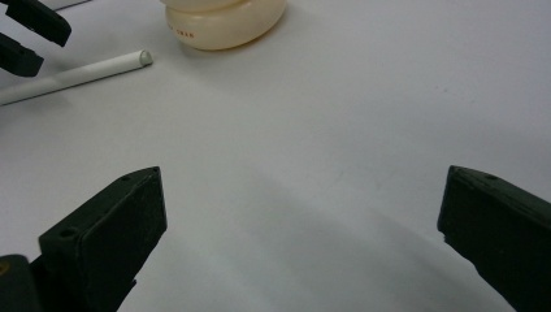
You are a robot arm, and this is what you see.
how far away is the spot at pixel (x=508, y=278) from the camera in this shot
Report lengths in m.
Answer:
0.066
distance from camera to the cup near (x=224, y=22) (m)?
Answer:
0.201
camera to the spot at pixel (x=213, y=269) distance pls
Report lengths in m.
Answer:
0.124
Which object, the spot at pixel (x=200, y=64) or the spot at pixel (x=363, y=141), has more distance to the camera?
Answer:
spot at pixel (x=200, y=64)
